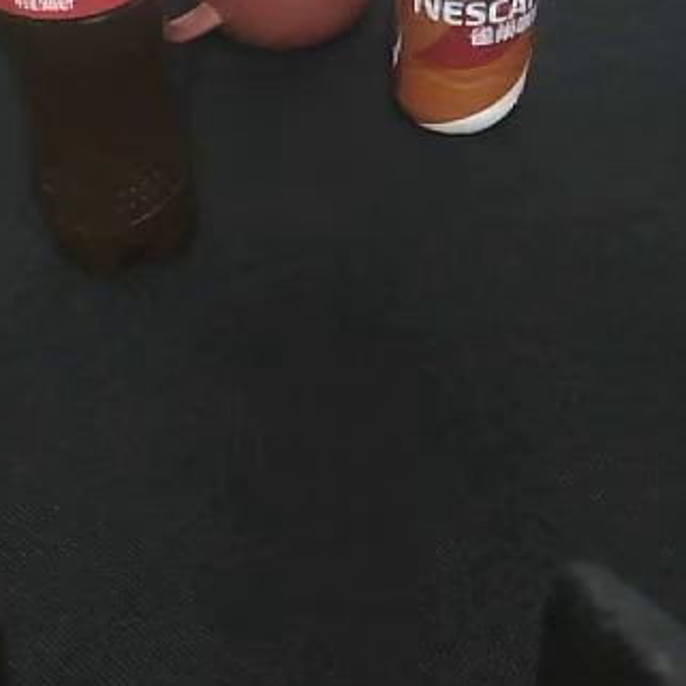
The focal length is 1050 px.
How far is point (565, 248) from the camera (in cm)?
37.9
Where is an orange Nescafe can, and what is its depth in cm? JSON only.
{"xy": [464, 9], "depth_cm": 38.6}
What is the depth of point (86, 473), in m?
0.337
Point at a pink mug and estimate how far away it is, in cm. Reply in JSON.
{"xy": [274, 1], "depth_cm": 43.9}
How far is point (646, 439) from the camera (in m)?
0.333
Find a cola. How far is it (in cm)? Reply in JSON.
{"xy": [75, 20], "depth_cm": 30.5}
